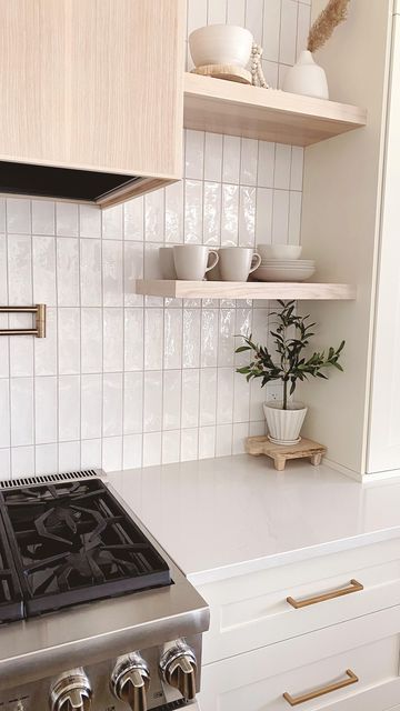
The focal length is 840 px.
the white mug @ (193, 261) observed depth	2.1m
farther of the white ceramic bowl @ (220, 44) and the potted olive plant	the potted olive plant
the wooden plant riser stand @ (286, 450) length estimate	0.2m
